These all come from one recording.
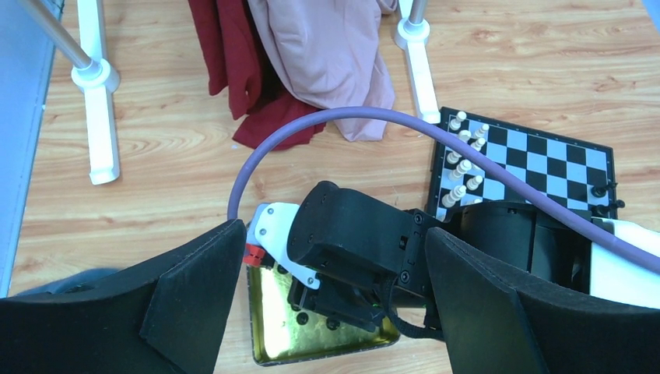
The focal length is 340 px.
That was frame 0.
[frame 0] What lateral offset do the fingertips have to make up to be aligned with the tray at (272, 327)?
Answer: 80 mm to the left
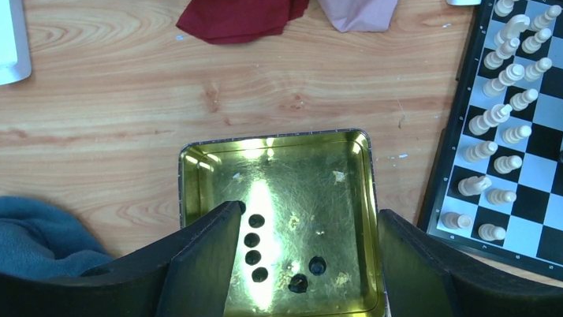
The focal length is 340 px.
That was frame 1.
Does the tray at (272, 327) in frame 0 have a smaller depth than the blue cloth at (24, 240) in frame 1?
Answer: no
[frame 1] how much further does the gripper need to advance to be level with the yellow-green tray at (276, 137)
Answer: 137 mm
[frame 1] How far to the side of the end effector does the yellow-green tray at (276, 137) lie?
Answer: 31 mm to the left
